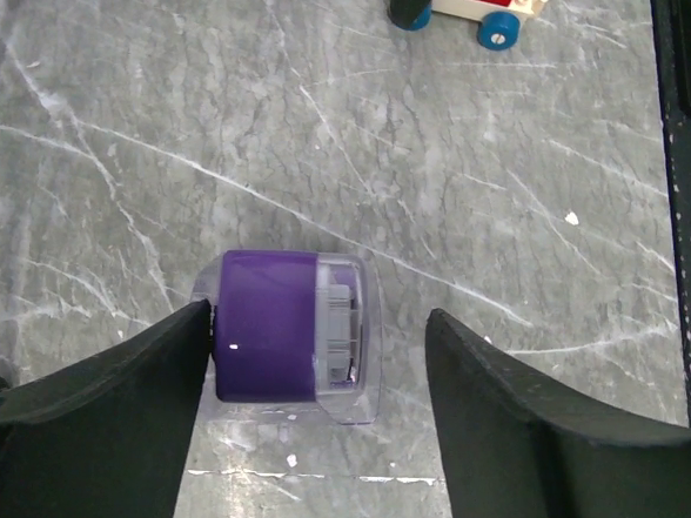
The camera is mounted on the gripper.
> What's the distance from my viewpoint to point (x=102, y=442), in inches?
3 in
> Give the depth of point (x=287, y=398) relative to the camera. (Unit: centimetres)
13 cm
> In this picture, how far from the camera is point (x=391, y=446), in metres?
0.31 m
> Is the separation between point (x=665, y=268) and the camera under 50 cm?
Yes
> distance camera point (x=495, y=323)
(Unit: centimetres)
33 cm
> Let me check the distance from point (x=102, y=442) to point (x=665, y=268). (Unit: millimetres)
374 mm
